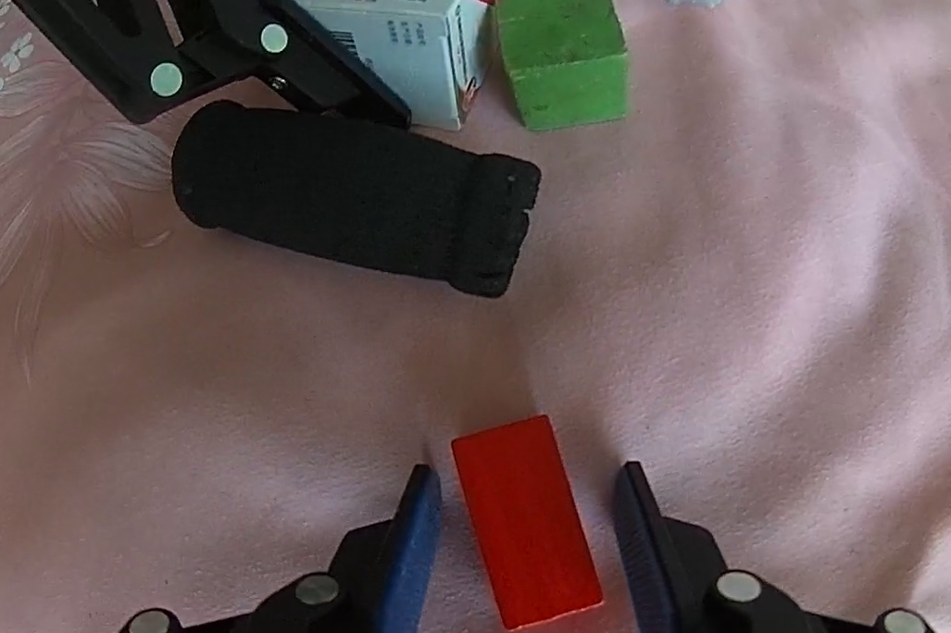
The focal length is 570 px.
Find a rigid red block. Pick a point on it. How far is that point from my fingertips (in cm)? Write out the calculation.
Where the fingertips would meet: pixel (529, 502), depth: about 12.9 cm
Rigid red block: pixel (526, 522), depth: about 10.2 cm
Ahead = object depth - fingertip depth = 10.2 - 12.9 = -2.7 cm
Right of the fingertips: about -0.1 cm
Down from the fingertips: about -0.4 cm
Straight-line distance = sqrt(ahead^2 + right^2 + down^2) = sqrt((-2.7)^2 + (-0.1)^2 + (-0.4)^2) = 2.7 cm
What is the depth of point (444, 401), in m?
0.123
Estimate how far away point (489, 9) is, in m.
0.127
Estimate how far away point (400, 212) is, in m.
0.107
